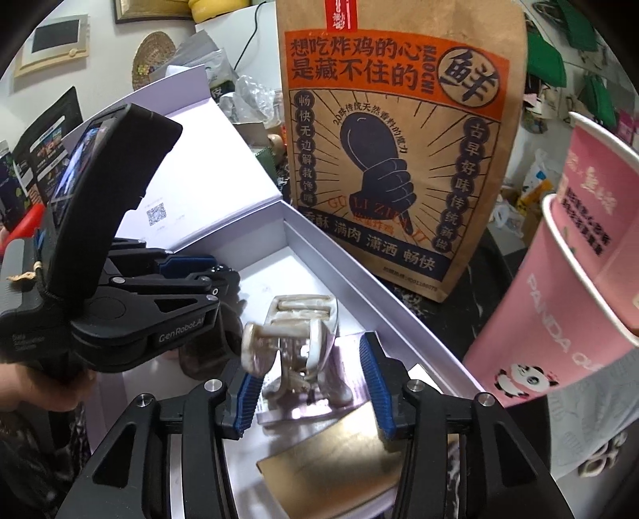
Seen from the camera, pixel [384, 255] lies at a depth of 19 cm.
Pixel [419, 230] is more remote from the camera than pixel [201, 412] by 10 cm.
Depth comparison of pixel [359, 118] and pixel [462, 294]: the farther is pixel [462, 294].
